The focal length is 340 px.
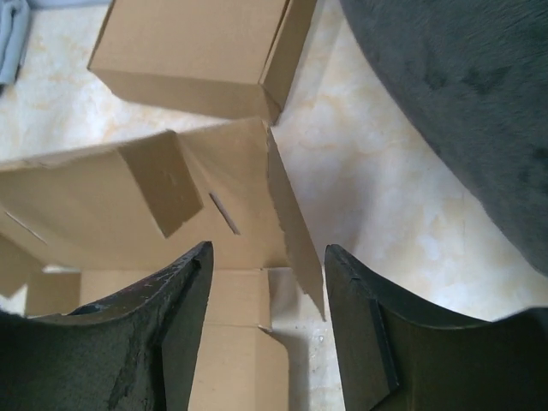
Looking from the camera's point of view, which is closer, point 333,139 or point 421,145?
point 421,145

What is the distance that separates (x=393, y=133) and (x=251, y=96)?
152 mm

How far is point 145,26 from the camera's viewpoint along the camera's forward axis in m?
0.407

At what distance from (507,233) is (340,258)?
156mm

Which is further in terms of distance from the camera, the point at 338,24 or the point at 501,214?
the point at 338,24

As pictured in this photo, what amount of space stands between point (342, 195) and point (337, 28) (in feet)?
0.651

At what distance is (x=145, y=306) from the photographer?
7.8 cm

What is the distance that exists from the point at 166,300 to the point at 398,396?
0.058m

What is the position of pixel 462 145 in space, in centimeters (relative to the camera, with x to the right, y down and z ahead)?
(10.7, -3.6, 18.8)

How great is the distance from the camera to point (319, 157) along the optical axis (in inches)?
14.19

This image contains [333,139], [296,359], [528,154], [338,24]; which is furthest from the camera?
[338,24]

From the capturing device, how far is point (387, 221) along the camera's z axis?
1.060ft

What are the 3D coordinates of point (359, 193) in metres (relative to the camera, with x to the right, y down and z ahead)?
(0.086, -0.015, 0.338)

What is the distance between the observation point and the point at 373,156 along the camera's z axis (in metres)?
0.340

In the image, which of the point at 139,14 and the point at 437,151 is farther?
the point at 139,14

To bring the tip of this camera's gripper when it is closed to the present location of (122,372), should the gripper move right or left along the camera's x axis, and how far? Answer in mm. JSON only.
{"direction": "left", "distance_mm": 24}

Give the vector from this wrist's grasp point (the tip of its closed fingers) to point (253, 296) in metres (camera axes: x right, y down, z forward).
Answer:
(-0.018, 0.073, 0.205)

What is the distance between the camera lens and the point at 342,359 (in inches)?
4.48

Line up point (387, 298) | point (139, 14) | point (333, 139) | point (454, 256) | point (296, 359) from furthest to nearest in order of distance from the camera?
point (139, 14)
point (333, 139)
point (296, 359)
point (454, 256)
point (387, 298)

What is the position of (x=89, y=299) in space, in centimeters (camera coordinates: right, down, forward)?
(-23.0, 11.3, 41.4)

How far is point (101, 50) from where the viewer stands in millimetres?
427

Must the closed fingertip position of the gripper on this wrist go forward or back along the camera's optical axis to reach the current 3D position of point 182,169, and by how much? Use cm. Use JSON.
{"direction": "forward", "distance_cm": 7.6}

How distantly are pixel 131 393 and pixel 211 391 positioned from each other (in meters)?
0.320

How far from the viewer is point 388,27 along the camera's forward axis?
19.9 centimetres

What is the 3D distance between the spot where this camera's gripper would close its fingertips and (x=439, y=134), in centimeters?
13.8

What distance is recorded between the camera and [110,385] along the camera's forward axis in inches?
2.39
